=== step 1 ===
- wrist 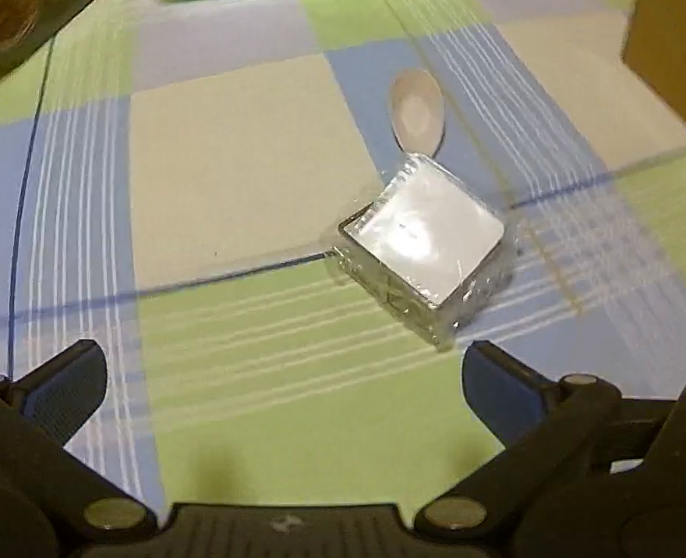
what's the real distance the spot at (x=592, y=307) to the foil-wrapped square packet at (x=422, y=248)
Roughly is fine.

10 cm.

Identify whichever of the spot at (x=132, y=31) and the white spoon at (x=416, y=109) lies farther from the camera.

The spot at (x=132, y=31).

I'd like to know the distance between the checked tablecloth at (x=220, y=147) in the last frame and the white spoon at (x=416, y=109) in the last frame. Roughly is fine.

12 cm.

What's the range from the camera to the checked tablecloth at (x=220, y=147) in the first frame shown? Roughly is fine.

35 cm.

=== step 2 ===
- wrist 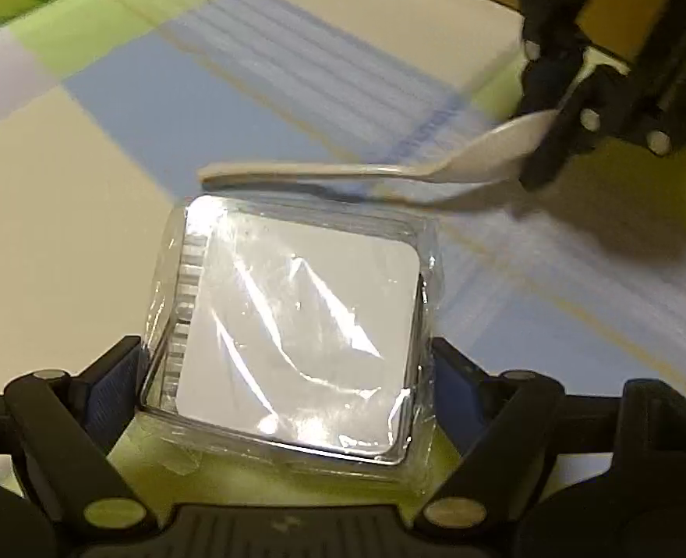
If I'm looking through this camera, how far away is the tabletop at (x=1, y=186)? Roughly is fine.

24 cm.

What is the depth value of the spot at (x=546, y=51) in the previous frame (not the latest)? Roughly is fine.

41 cm.

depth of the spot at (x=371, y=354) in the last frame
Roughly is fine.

14 cm.

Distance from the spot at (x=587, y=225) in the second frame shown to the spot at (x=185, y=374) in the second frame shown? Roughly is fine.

18 cm.

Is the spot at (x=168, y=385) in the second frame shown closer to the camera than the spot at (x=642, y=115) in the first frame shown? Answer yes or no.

Yes.

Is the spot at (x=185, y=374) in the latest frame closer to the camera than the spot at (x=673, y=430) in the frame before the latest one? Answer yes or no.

No.

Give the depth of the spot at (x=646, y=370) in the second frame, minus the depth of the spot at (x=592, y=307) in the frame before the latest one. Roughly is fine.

-9 cm.

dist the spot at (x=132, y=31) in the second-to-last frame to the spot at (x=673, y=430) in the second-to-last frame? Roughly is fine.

47 cm.

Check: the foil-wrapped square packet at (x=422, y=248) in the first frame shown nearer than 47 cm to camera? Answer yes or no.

Yes.

